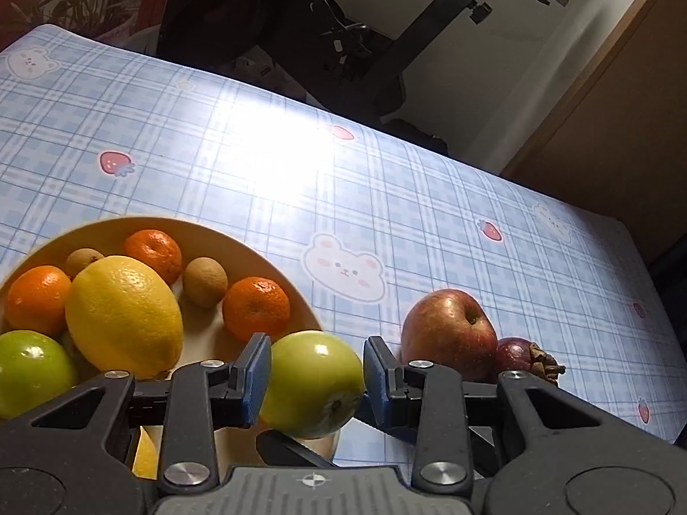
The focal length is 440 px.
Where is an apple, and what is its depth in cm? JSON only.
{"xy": [448, 330], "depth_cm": 24.5}
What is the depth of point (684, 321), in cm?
52.9
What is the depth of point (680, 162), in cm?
49.0
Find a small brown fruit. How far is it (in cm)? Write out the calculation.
Pixel: (205, 277)
Endpoints: (188, 265), (221, 298)
Size in pixels = sqrt((221 - 188)^2 + (298 - 265)^2) = 47 px
Physical size: about 2.7 cm
Depth = focal length * physical size / size in pixels = 440 * 2.7 / 47 = 25.3 cm
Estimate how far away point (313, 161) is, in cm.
37.8
